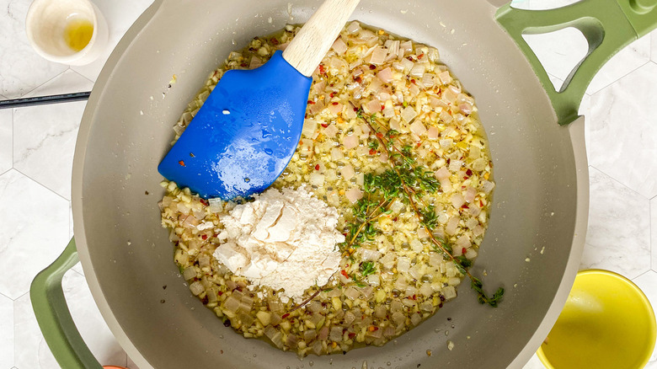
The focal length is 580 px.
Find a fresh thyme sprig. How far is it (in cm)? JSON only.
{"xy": [408, 194], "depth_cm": 32.0}
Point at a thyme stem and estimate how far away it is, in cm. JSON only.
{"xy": [421, 217], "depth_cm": 32.5}
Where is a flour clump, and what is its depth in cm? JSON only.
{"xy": [282, 241], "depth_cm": 30.2}
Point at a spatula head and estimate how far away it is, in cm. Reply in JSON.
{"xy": [242, 132], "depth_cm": 30.9}
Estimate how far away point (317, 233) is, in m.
0.31
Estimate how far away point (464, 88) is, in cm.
33.8
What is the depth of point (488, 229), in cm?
33.5
